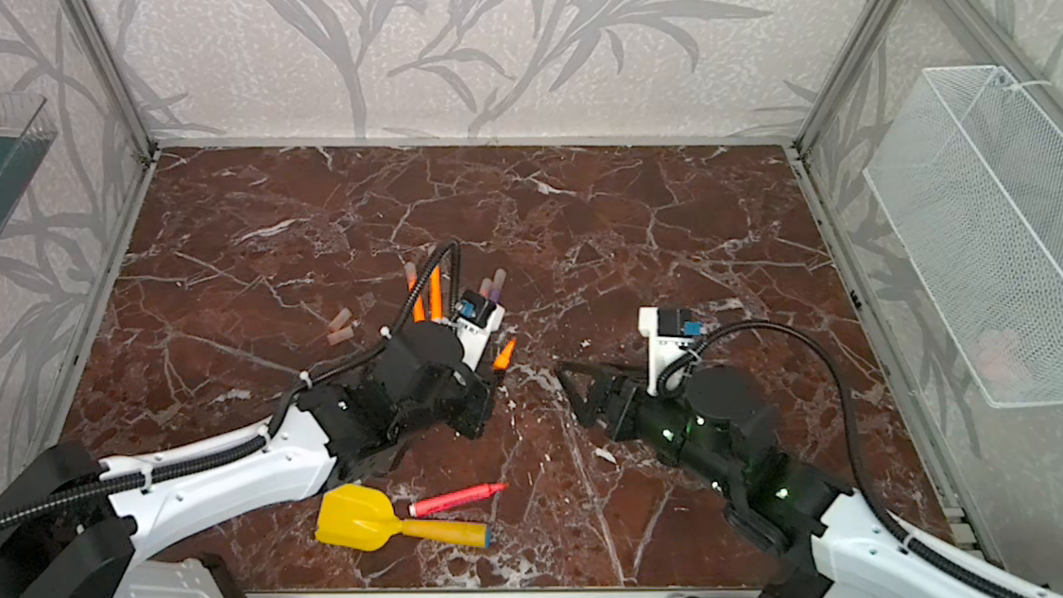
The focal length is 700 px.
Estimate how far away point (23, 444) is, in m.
0.933
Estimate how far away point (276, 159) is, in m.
1.220
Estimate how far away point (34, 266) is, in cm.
96.8
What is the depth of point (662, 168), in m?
1.209
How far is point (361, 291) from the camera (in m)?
1.044
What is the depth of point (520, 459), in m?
0.883
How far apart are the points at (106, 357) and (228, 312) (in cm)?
17.3
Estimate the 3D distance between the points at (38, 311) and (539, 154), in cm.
81.3
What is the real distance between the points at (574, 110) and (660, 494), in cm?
64.8
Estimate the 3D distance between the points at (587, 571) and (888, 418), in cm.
46.4
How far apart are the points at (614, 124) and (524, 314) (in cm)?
43.1
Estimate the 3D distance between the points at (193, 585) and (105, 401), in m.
0.408
